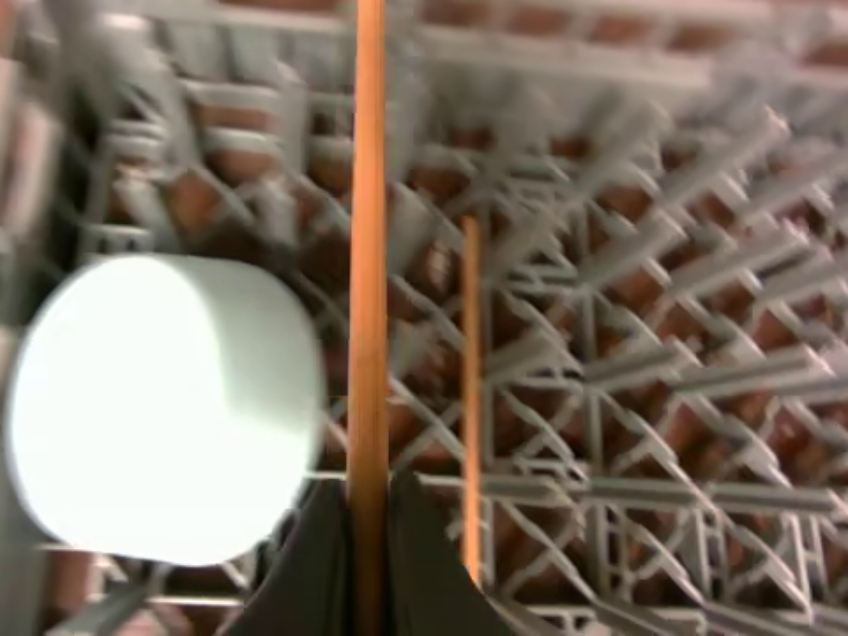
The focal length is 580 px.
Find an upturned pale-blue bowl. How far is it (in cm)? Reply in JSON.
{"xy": [161, 407], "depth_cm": 16.8}
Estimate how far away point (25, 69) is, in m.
0.225
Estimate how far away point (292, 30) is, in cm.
27.3
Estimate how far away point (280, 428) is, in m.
0.184
